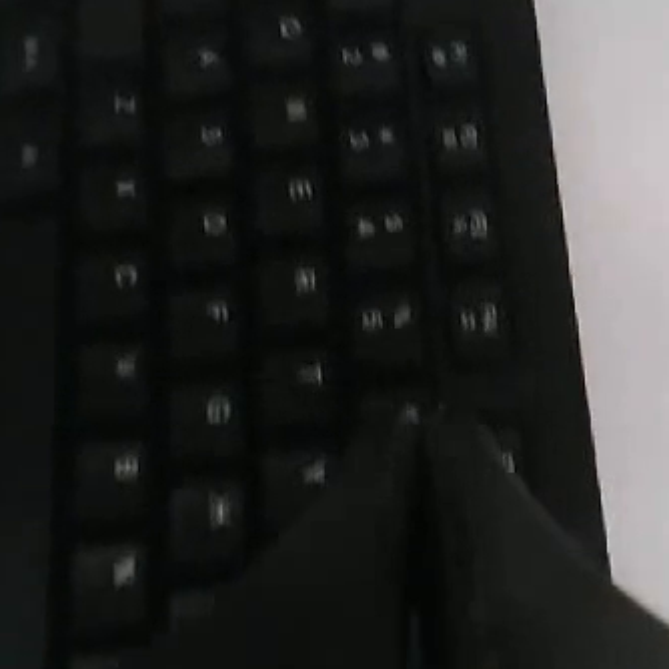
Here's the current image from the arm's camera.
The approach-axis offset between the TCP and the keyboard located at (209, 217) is 0.099 m.
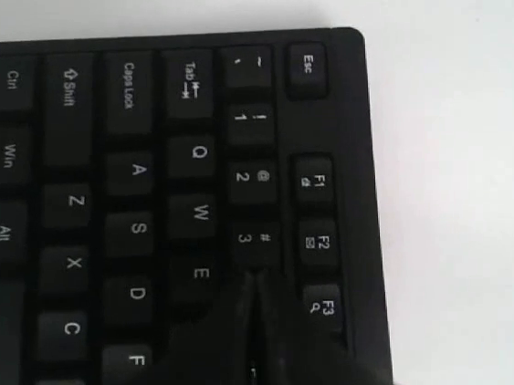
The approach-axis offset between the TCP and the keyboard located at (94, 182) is 0.032 m.
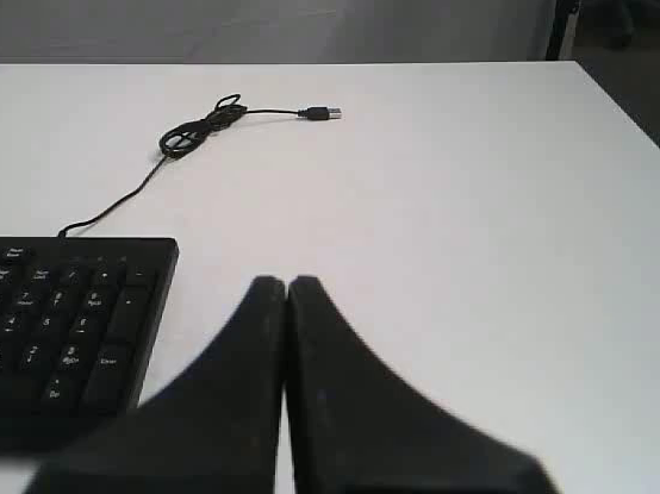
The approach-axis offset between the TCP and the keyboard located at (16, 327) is 0.162 m.
